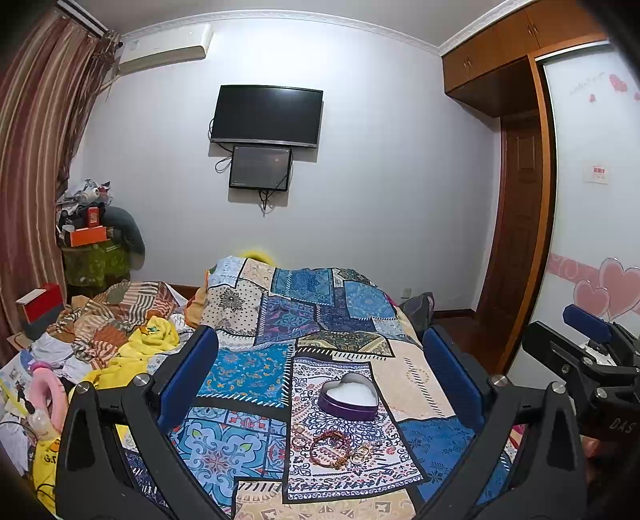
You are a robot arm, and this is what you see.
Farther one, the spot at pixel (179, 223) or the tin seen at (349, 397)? the spot at pixel (179, 223)
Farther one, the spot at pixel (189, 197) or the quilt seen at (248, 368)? the spot at pixel (189, 197)
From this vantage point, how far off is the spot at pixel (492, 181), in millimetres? around 1863 millimetres
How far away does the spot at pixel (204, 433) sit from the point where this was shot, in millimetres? around 253 millimetres
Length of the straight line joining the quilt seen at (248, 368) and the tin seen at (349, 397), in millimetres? around 206 millimetres
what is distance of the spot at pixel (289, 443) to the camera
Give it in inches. around 11.1 inches
